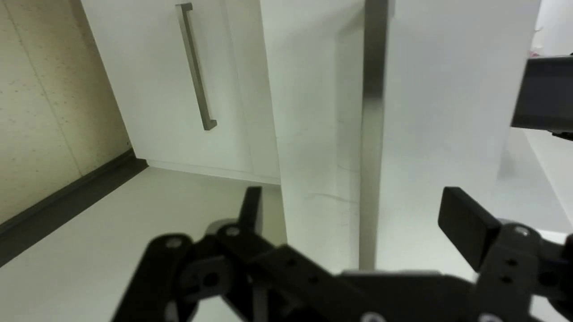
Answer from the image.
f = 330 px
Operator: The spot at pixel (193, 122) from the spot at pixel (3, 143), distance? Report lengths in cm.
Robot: About 43.0 cm.
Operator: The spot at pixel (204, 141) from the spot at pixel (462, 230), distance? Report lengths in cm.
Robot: About 67.6 cm.
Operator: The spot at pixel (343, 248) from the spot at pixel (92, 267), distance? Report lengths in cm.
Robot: About 46.6 cm.
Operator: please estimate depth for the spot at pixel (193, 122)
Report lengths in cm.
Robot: Its depth is about 74.1 cm.
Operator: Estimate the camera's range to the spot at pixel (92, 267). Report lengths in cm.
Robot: It's roughly 60.0 cm from the lens.
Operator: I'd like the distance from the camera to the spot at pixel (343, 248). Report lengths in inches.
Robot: Its depth is about 25.1 in.
